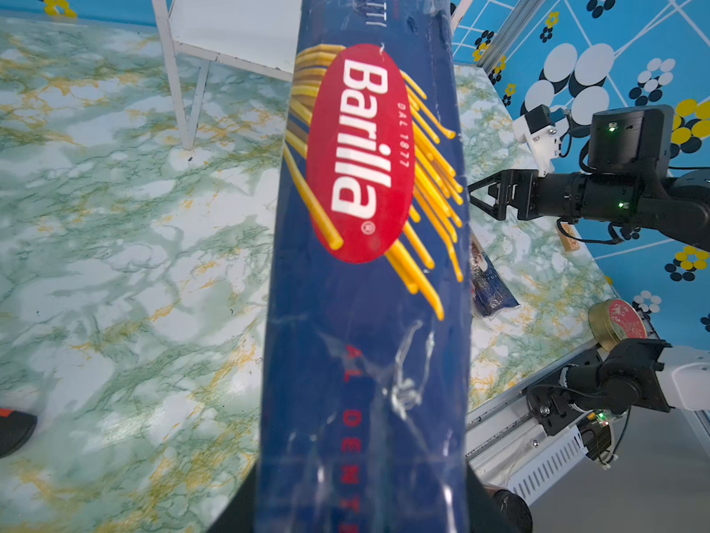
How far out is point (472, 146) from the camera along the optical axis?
0.67 m

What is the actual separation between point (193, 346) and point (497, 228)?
0.56 m

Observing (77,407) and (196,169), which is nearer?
(77,407)

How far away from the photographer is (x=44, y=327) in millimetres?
323

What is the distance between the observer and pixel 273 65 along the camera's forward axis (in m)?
0.34

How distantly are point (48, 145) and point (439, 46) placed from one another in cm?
51.6

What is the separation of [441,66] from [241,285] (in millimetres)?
367

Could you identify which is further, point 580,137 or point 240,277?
point 580,137

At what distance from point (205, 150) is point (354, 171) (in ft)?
1.53

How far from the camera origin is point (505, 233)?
604mm

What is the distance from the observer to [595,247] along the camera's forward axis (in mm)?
713

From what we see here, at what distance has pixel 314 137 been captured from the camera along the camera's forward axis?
0.254 ft

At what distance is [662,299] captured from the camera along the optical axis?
0.63 metres

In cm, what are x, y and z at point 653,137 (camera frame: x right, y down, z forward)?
(31.9, -12.8, 30.4)

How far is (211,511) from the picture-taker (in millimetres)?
320

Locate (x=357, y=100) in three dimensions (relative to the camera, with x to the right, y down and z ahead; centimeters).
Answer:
(0.1, -4.4, 8.1)

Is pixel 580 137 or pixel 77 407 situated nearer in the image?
pixel 77 407

